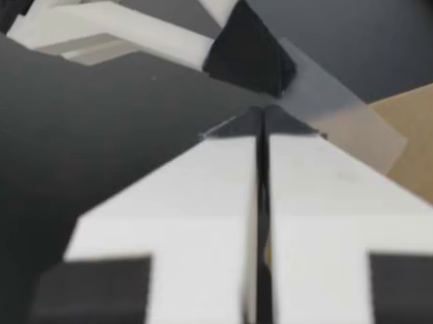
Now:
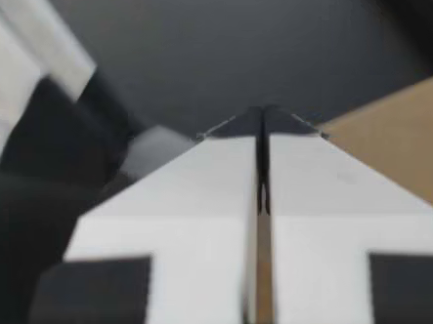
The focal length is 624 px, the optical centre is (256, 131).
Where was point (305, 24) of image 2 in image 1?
[374, 33]
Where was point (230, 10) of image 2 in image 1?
[308, 17]
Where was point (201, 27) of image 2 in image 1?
[284, 30]
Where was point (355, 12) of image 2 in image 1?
[419, 25]
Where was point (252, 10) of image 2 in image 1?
[328, 18]
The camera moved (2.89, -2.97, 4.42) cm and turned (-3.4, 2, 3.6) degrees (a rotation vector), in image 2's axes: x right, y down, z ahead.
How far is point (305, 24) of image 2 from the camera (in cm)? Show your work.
Same point in image 1: (374, 33)
Lens distortion: small
Without the rotation = (374, 33) rotated by (3.4, -2, -3.6) degrees = (345, -11)
Disparity in x = 345 - 305 = 40 px
Pixels from centre = 345 - 256 = 89 px
Depth = (focal length * move right - pixels from centre * move ahead) / disparity = (624 * 2.89 - 89 * 4.42) / 40 = (1803.36 - 393.38) / 40 = 1409.98 / 40 = 35.2 cm
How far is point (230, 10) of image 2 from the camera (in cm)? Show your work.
Same point in image 1: (308, 17)
Lens distortion: small
Without the rotation = (308, 17) rotated by (3.4, -2, -3.6) degrees = (278, -24)
Disparity in x = 278 - 230 = 48 px
Pixels from centre = 278 - 256 = 22 px
Depth = (focal length * move right - pixels from centre * move ahead) / disparity = (624 * 2.89 - 22 * 4.42) / 48 = (1803.36 - 97.24) / 48 = 1706.12 / 48 = 35.5 cm
